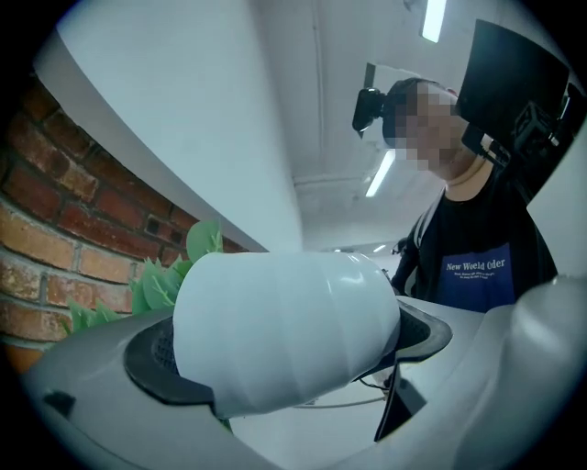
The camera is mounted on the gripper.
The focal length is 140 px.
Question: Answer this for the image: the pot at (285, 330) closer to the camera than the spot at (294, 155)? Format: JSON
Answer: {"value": true}

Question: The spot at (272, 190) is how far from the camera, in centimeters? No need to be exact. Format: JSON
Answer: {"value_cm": 89}

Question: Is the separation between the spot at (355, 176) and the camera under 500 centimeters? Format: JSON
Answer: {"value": true}

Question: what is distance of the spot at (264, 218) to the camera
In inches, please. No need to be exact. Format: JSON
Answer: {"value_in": 27}

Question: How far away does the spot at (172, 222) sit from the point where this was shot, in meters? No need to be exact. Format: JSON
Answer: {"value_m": 0.31}

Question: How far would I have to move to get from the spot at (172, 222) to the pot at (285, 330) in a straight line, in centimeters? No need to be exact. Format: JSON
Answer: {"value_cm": 43}

